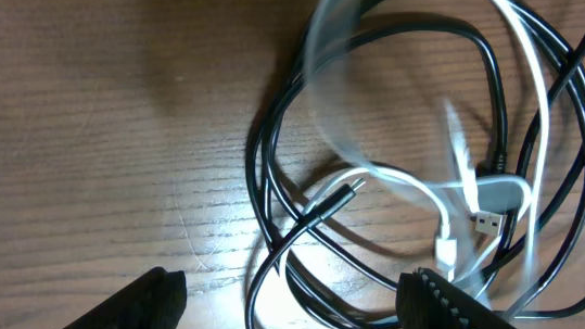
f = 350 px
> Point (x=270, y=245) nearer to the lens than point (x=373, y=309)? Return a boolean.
True
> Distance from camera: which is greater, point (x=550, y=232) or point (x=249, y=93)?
Point (x=550, y=232).
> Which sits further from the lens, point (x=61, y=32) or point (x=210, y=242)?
Point (x=210, y=242).
